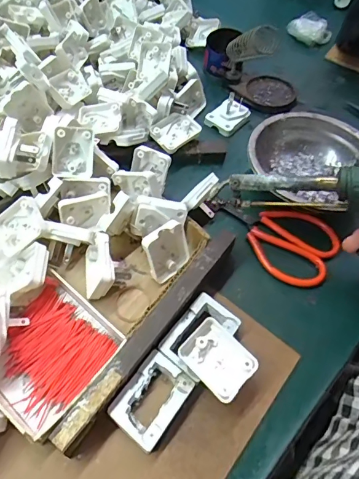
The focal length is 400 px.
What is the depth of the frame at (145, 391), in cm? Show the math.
Endpoints: (177, 366), (124, 433)
Real size ≈ 6.3 cm
Apparent size = √((177 − 124)² + (433 − 366)²) = 85 px
Distance from the camera = focal length × real size / apparent size = 400 × 6.3 / 85 = 29.6 cm
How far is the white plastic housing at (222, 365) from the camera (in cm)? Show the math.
Endpoints: (190, 335), (242, 386)
Real size ≈ 5.4 cm
Apparent size = √((242 − 190)² + (386 − 335)²) = 73 px
Distance from the camera = focal length × real size / apparent size = 400 × 5.4 / 73 = 29.6 cm
